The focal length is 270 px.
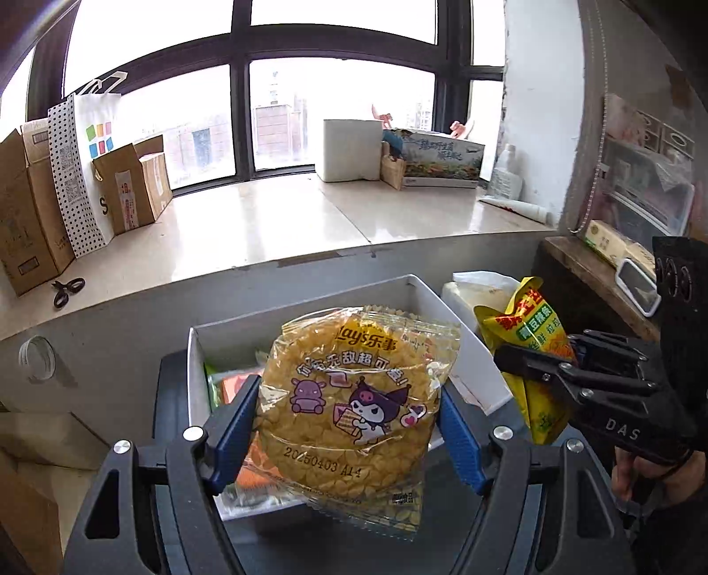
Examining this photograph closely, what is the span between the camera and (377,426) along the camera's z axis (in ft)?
0.311

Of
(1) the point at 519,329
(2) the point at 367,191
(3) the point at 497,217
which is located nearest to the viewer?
(1) the point at 519,329

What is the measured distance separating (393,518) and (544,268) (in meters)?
0.775

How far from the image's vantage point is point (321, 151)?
64.1 cm

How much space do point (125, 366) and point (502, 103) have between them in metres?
1.149

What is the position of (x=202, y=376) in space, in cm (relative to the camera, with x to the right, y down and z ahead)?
(-16.0, 7.5, 25.8)

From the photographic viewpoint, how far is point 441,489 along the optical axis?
246 millimetres

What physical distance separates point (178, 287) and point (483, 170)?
94.3 centimetres

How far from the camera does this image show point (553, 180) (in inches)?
19.97

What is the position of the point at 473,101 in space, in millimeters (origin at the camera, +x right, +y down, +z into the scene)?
(447, -737, 695)

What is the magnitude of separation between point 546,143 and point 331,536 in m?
0.908

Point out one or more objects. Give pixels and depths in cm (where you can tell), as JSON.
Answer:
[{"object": "white box", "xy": [468, 345], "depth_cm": 27.9}, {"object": "yellow bag", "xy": [544, 404], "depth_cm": 13.0}, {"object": "wooden shelf", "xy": [588, 278]}]

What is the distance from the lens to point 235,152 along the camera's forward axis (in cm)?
68.6

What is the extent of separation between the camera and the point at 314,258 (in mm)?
383

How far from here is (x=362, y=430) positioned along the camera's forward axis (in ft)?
0.307

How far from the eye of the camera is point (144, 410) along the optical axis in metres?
0.438

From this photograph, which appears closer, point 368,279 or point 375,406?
point 375,406

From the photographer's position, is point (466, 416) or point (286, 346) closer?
point (466, 416)
